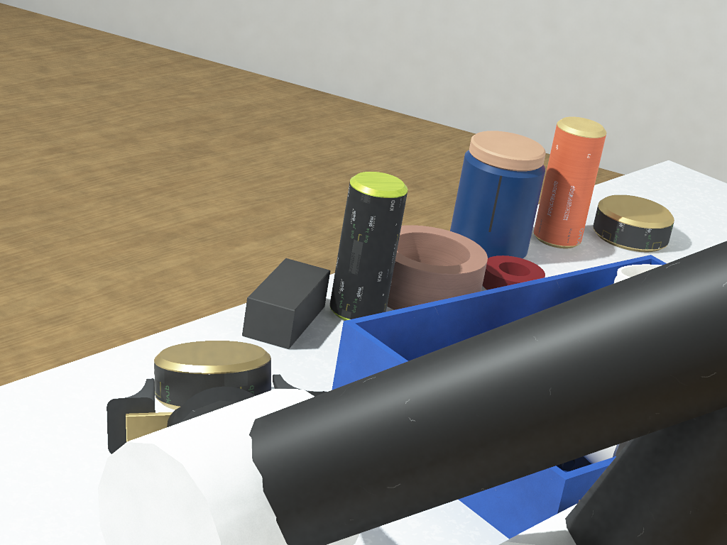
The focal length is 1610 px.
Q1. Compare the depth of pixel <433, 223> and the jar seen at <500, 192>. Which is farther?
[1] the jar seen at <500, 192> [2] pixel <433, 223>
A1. [2]

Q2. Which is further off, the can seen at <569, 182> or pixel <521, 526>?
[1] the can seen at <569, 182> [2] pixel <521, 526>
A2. [1]

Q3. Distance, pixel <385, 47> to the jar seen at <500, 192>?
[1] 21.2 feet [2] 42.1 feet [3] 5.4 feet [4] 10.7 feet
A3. [4]

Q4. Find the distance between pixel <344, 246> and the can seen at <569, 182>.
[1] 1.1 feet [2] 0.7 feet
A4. [1]

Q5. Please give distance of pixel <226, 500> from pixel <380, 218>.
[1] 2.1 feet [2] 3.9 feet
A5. [1]

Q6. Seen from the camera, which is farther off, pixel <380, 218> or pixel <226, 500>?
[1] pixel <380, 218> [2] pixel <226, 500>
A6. [1]

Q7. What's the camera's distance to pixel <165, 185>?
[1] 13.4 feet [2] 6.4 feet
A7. [1]

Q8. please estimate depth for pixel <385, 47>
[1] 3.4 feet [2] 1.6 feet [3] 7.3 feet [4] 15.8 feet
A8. [4]

